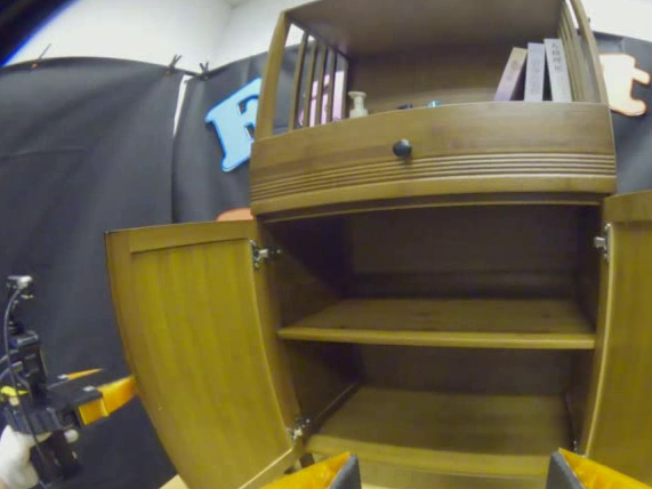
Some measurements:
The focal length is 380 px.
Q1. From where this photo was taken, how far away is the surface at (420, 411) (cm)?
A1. 71.7

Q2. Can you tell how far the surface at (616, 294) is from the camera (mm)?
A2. 336

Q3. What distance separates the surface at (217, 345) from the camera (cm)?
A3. 53.3

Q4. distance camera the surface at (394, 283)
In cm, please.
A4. 85.9

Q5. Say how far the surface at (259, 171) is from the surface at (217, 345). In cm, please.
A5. 31.0

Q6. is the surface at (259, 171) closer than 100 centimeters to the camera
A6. Yes.

